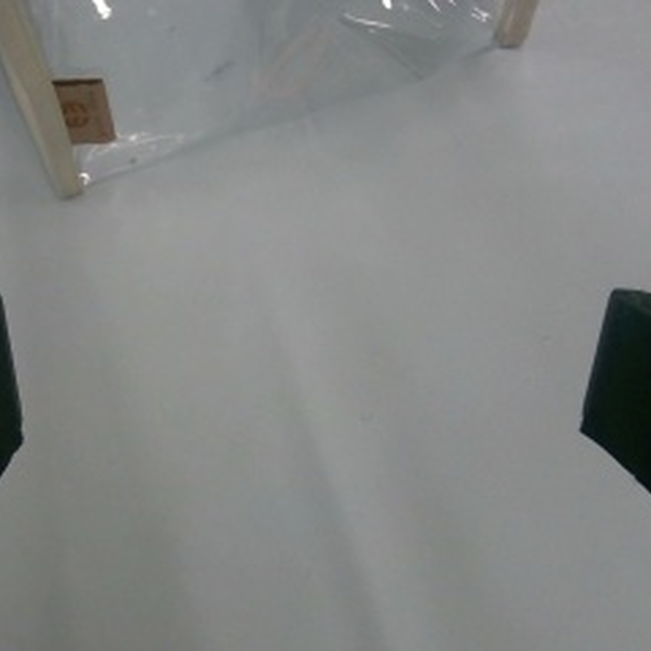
Input: How wide do my fingers need to spread to hold the small brown tag at pixel (82, 109)? Answer in a sentence.
Output: The real width of the small brown tag at pixel (82, 109) is roughly 17 mm.
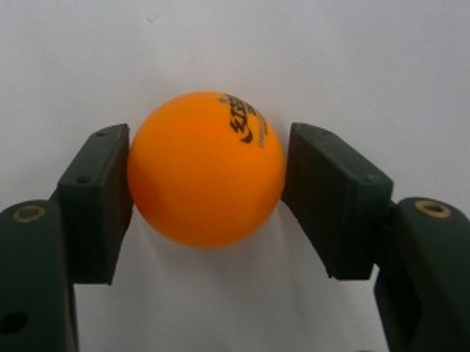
Input: How wide do my fingers need to spread to hold the orange ball at pixel (206, 166)? Answer in a sentence.
Output: The real width of the orange ball at pixel (206, 166) is roughly 37 mm.
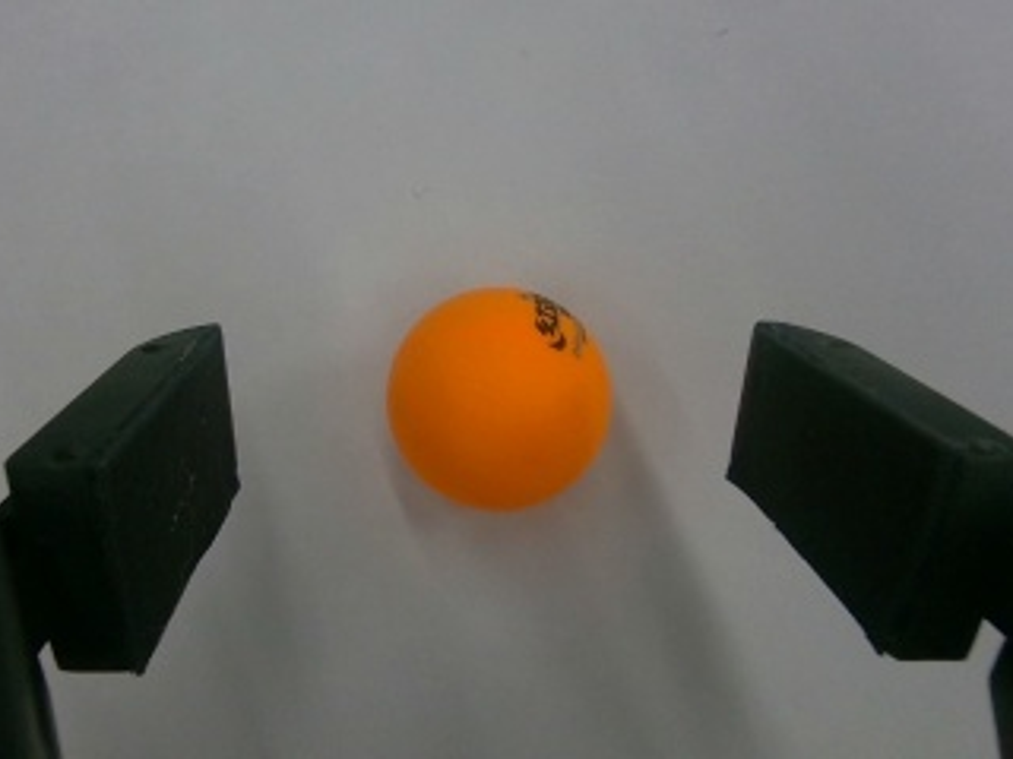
Input: How wide do my fingers need to spread to hold the ball at pixel (498, 393)? Answer in a sentence.
Output: The real width of the ball at pixel (498, 393) is roughly 38 mm.
